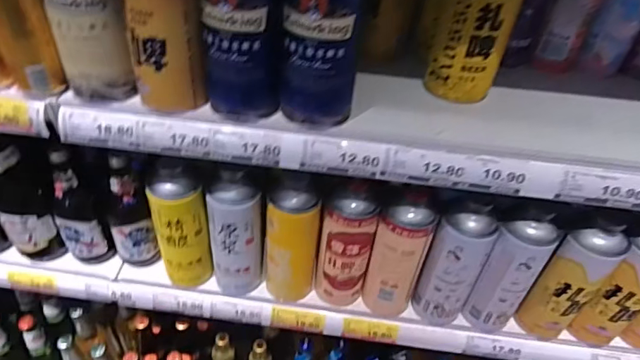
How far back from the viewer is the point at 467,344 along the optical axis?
0.757 m

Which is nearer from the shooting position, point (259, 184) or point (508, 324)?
point (259, 184)

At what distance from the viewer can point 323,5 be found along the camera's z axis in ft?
1.459

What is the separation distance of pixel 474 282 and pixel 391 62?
345 mm

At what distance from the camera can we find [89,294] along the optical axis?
2.481 feet

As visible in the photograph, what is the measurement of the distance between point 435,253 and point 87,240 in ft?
1.777

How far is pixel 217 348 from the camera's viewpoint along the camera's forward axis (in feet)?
2.882

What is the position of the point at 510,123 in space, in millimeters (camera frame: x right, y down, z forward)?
(258, -76, 653)

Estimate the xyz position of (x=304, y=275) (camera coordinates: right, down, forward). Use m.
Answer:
(-0.027, 0.152, 0.731)

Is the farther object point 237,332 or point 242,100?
point 237,332

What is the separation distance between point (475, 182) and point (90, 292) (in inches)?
24.75

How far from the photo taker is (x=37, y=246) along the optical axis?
0.730 meters

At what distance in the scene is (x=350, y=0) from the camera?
0.453m

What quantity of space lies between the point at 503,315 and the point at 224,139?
0.505 meters

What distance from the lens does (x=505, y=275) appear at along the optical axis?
0.671 metres

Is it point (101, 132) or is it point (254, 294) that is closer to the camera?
point (101, 132)

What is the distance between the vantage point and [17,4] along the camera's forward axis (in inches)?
18.56

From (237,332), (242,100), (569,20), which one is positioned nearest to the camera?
(242,100)

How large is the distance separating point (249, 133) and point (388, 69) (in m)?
0.254

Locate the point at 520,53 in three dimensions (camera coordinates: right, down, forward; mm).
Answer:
(277, -175, 670)

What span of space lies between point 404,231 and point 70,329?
71.2 centimetres

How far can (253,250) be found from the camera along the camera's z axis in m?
0.707

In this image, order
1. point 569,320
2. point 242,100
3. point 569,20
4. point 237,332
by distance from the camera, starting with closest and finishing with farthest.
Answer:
point 242,100, point 569,20, point 569,320, point 237,332
